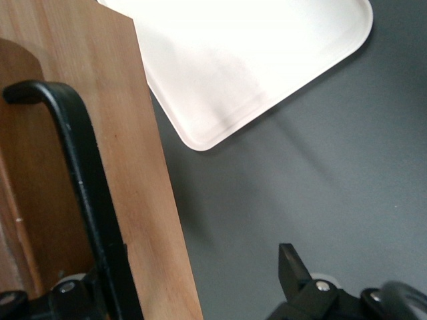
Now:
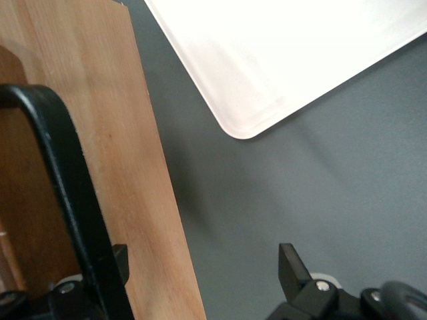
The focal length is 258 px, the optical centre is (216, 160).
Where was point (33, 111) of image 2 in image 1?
moved
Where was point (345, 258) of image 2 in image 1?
hidden
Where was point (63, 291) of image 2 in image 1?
on the gripper
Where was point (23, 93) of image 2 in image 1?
moved
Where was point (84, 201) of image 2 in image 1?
on the gripper
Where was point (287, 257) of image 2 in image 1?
on the gripper
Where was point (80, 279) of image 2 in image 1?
on the gripper
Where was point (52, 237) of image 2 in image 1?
moved
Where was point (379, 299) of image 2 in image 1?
on the gripper
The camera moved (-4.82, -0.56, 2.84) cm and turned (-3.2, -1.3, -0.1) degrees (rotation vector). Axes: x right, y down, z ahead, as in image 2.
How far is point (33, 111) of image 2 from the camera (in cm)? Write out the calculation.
Match in image 1: it moved, so can't triangulate
Estimated depth ≈ 8.7 cm
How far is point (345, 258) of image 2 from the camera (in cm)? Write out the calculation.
Match in image 1: hidden, so can't triangulate
Estimated depth ≈ 33.2 cm
